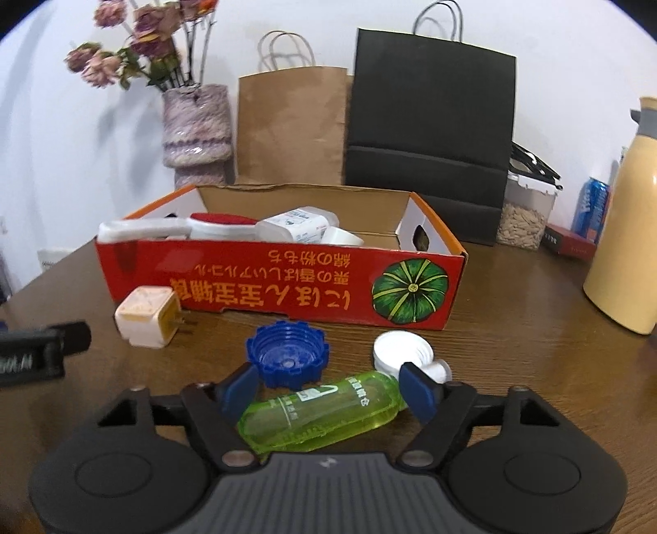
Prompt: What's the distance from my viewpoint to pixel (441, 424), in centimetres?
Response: 6.9 cm

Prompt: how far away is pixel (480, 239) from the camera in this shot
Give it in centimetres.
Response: 44.4 cm

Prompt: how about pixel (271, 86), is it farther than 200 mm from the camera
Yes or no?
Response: yes

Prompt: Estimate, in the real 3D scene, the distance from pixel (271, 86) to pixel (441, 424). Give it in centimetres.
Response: 55.1 cm

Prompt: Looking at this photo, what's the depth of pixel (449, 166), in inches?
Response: 15.9 in

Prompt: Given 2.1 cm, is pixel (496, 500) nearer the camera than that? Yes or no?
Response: no

